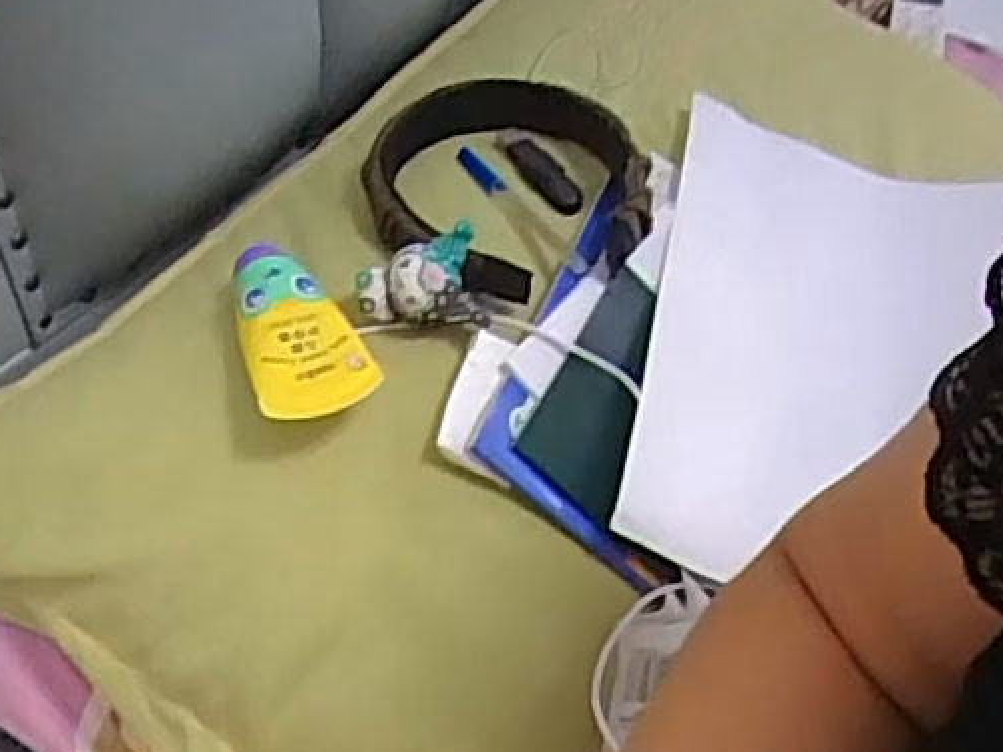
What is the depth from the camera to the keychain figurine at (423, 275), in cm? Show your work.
Opposite edges: (356, 293), (470, 293)
Real span across the line of sight ≈ 5.4 cm
Apparent span = 470 − 356 = 114 px
Focal length ≈ 1170 px
Depth = focal length × real span ÷ apparent span = 1170 × 5.4 ÷ 114 = 55.4 cm
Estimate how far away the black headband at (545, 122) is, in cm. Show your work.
Opposite edges: (361, 167), (650, 194)
Real span across the line of sight ≈ 15.4 cm
Apparent span = √((650 − 361)² + (194 − 167)²) = 290 px
Depth = focal length × real span ÷ apparent span = 1170 × 15.4 ÷ 290 = 62.1 cm
